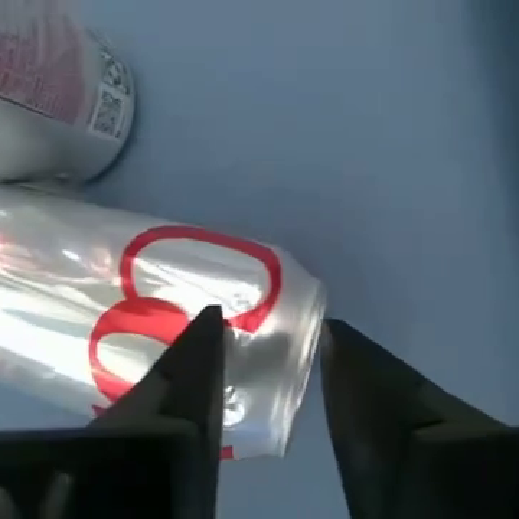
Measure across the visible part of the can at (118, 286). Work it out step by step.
Actual size ~ 5.7 cm
Opposite edges: (80, 412), (141, 215)
Apparent size = sqrt((141 - 80)**2 + (412 - 215)**2) = 206 px
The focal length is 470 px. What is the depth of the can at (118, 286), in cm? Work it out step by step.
Depth = focal length * actual size / apparent size = 470 * 5.7 / 206 = 13.0 cm
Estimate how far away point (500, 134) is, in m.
0.143
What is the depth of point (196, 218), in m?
0.165
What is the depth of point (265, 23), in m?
0.155
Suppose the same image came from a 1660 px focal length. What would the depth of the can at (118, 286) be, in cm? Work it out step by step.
Depth = focal length * actual size / apparent size = 1660 * 5.7 / 206 = 45.9 cm
